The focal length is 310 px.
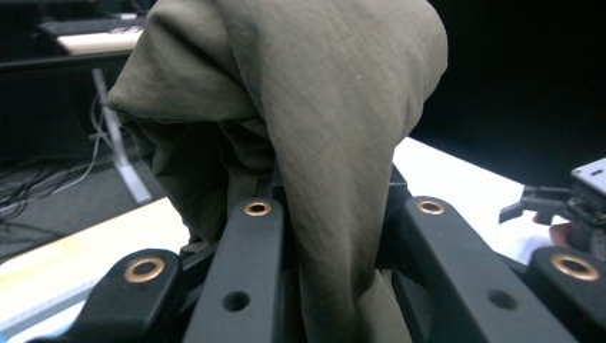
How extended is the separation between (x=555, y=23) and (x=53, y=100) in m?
1.870

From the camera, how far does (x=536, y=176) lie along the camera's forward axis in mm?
684

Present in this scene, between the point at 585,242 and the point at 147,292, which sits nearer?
the point at 147,292

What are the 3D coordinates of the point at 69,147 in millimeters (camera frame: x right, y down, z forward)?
(-1206, -123, 1588)

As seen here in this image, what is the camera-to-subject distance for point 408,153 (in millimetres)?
717

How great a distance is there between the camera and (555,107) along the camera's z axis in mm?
641

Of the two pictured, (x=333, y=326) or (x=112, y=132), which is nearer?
(x=333, y=326)

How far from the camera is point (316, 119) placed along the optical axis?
0.245 ft

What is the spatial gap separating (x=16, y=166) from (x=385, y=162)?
222.6cm

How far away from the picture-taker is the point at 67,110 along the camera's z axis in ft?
4.871

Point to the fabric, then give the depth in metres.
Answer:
(313, 129), 0.075 metres

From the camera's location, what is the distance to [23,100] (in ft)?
4.670

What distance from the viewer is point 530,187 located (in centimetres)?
45.4

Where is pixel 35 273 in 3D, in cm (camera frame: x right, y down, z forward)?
(-36.0, 13.7, 41.3)

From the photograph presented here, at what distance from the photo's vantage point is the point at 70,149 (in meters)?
1.595

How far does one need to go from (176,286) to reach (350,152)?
0.161 feet

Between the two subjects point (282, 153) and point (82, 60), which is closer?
point (282, 153)

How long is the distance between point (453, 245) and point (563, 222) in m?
0.549
